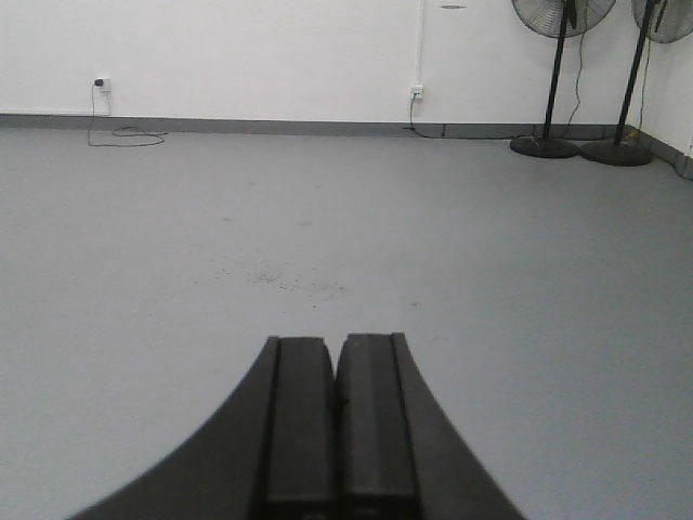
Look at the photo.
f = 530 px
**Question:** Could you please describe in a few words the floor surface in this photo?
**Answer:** A smooth, plain grey floor

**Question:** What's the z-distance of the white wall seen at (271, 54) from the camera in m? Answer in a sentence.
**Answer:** By my estimate, the white wall seen at (271, 54) is 3.42 meters from the camera.

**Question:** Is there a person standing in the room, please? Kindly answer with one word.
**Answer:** No

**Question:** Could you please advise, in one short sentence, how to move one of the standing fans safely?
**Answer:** Unplug it first, then hold it upright by its pole while keeping the cord clear.

